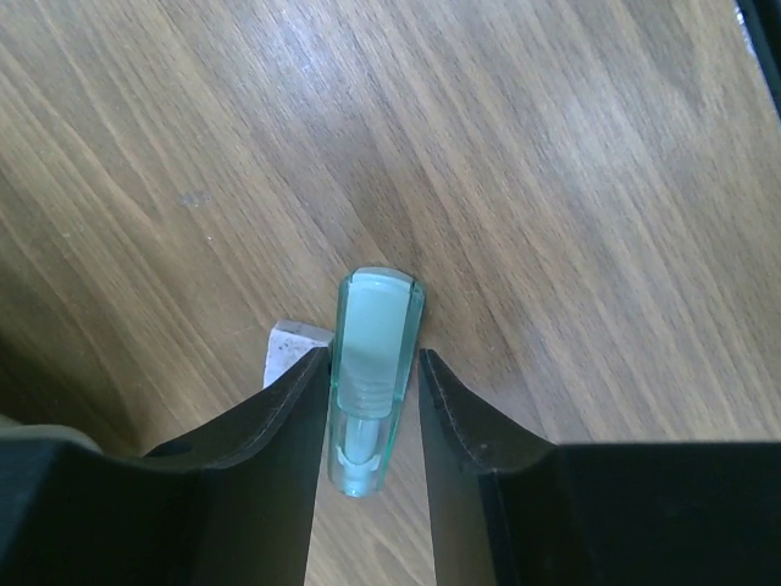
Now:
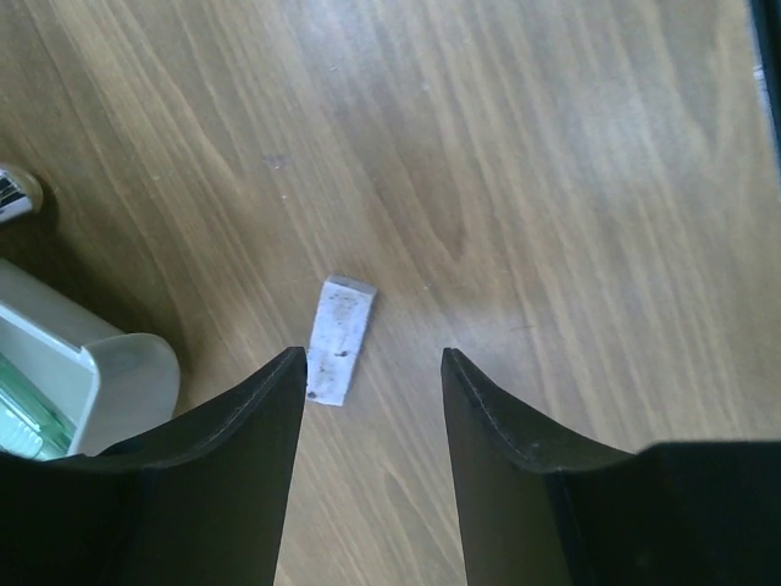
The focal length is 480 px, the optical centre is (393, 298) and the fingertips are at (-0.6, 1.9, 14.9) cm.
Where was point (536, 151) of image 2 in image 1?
[488, 147]
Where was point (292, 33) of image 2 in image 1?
[190, 51]
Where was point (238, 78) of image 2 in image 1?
[138, 111]
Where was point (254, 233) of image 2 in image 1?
[183, 284]
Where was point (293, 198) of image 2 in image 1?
[220, 238]
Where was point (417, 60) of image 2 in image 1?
[335, 60]
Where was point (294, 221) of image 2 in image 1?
[225, 264]
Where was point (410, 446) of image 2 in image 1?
[397, 508]
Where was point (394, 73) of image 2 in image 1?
[310, 79]
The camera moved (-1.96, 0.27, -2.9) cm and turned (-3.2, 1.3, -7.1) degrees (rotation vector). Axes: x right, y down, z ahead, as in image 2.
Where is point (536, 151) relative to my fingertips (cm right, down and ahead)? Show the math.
Same point in image 1: (488, 147)
Lens distortion: small
Without the rotation = (488, 147) rotated by (3.2, -1.3, 7.1) degrees = (498, 130)
Disparity in x = 498 − 536 = -38 px
Pixels from centre = 498 − 393 = 105 px
Depth = (focal length × move right − pixels from centre × move ahead) / disparity = (480 × (-1.96) − 105 × (-2.9)) / (-38) = (-940.8 − (-304.5)) / (-38) = -636.3 / (-38) = 16.7 cm
Right of the camera = (x − centre x) × depth / focal length = (536 − 393) × 16.7 / 480 = 5.0 cm
Down from the camera = (y − centre y) × depth / focal length = (151 − 298) × 16.7 / 480 = -5.1 cm
From the fingertips = (right, down, depth) − fingertips = (5.0, -5.1, 16.7) − (-0.6, 1.9, 14.9) = (5.6, -7.0, 1.8) cm
Between the fingers? no
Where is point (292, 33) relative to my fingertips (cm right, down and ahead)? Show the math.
Same point in image 1: (190, 51)
Lens distortion: small
Without the rotation = (190, 51) rotated by (3.2, -1.3, 7.1) degrees = (205, -12)
Disparity in x = 205 − 292 = -87 px
Pixels from centre = 205 − 393 = -188 px
Depth = (focal length × move right − pixels from centre × move ahead) / disparity = (480 × (-1.96) − (-188) × (-2.9)) / (-87) = (-940.8 − 545.2) / (-87) = -1486 / (-87) = 17.1 cm
Right of the camera ≈ -3.7 cm
Down from the camera ≈ -9.6 cm
From the fingertips = (right, down, depth) − fingertips = (-3.7, -9.6, 17.1) − (-0.6, 1.9, 14.9) = (-3.1, -11.5, 2.2) cm
Between the fingers? no
